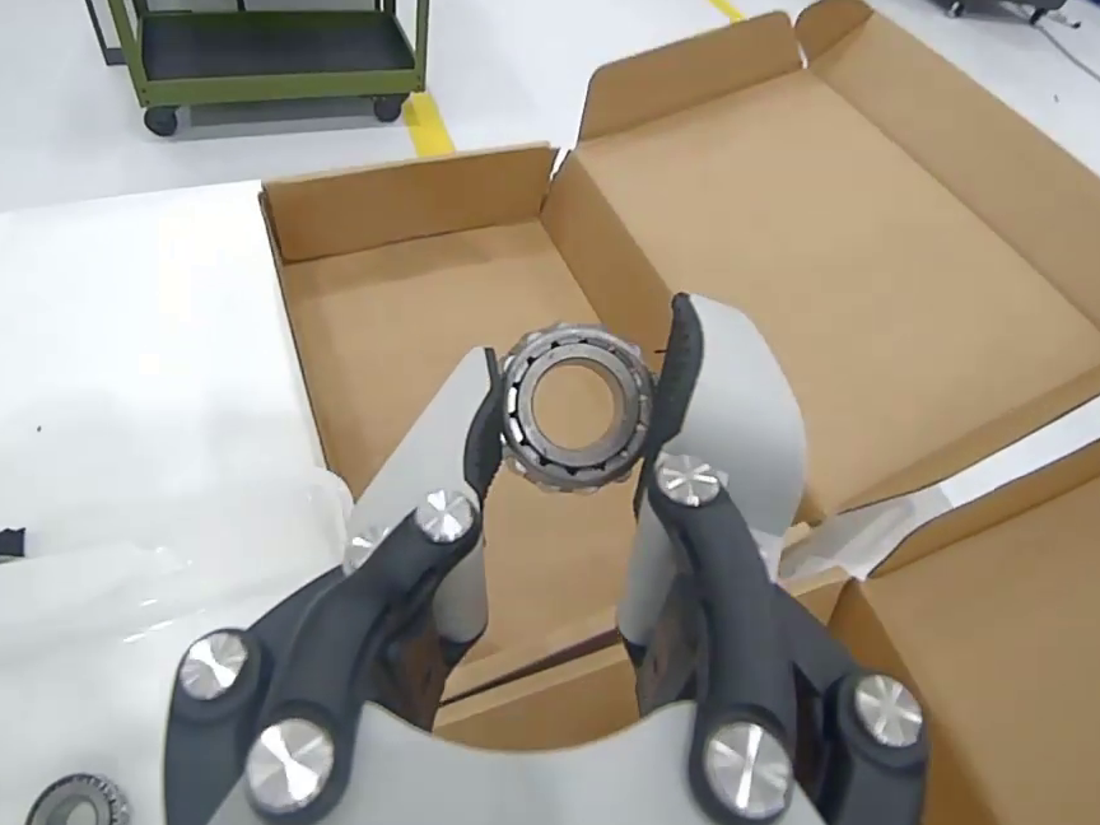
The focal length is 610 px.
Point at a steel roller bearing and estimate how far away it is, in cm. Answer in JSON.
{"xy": [551, 465], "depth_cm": 11.9}
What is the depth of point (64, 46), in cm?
147.9
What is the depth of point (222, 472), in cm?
33.6
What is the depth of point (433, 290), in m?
0.424
